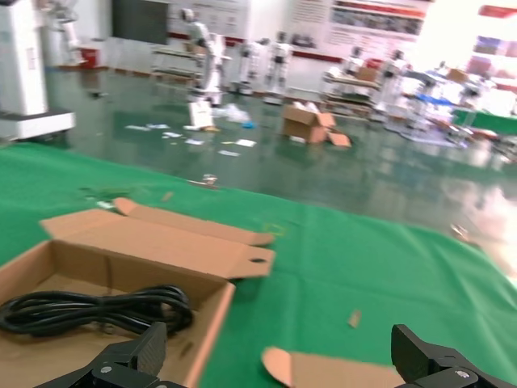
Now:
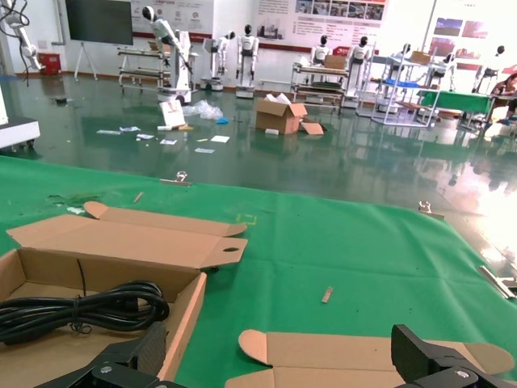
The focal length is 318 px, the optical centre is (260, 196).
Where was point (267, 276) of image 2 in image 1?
[293, 292]
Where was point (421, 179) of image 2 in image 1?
[447, 200]
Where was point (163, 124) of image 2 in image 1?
[191, 123]
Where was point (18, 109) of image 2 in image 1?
[56, 100]
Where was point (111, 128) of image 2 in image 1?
[141, 125]
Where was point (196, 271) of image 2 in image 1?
[223, 280]
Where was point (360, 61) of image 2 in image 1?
[392, 74]
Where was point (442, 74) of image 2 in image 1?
[478, 94]
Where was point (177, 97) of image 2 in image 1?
[206, 98]
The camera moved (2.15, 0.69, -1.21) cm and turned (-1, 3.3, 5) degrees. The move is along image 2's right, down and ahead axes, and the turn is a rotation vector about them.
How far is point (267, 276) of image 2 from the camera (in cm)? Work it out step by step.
Match in image 1: (293, 292)
Lens distortion: small
Corrected for the turn = (293, 292) rotated by (1, -3.3, -5) degrees = (282, 283)
Parallax in x = 282 - 267 = 15 px
Pixels from centre = 282 - 260 = 22 px
Depth = (focal length * move right - pixels from centre * move ahead) / parallax = (318 * 2.15 - 22 * (-1.21)) / 15 = (683.7 - (-26.62)) / 15 = 710.32 / 15 = 47.4 cm
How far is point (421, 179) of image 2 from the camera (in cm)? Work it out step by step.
Match in image 1: (447, 200)
Lens distortion: small
Corrected for the turn = (447, 200) rotated by (1, -3.3, -5) degrees = (423, 179)
Parallax in x = 423 - 421 = 2 px, too small to triangulate
Estimated depth: about 320.7 cm
